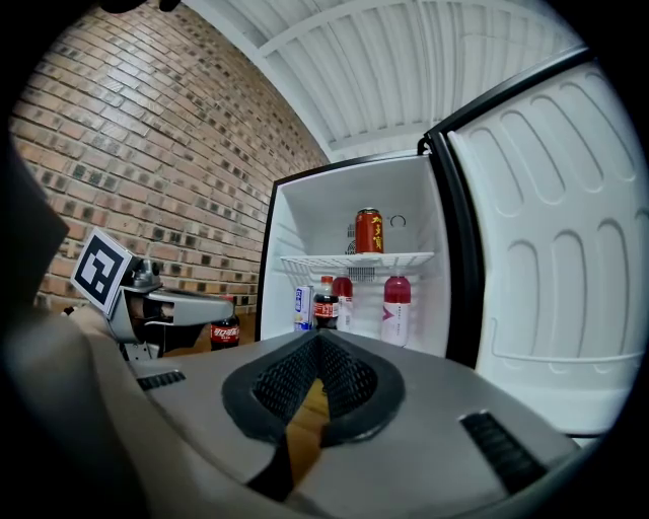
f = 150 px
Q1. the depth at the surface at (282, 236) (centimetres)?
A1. 40.1 centimetres

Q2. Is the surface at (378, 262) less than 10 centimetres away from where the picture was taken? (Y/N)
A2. N

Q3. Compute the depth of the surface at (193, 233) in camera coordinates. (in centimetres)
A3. 51.6 centimetres

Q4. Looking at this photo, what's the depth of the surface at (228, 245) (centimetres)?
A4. 66.4 centimetres

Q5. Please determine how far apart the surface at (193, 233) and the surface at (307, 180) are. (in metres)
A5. 0.531 metres

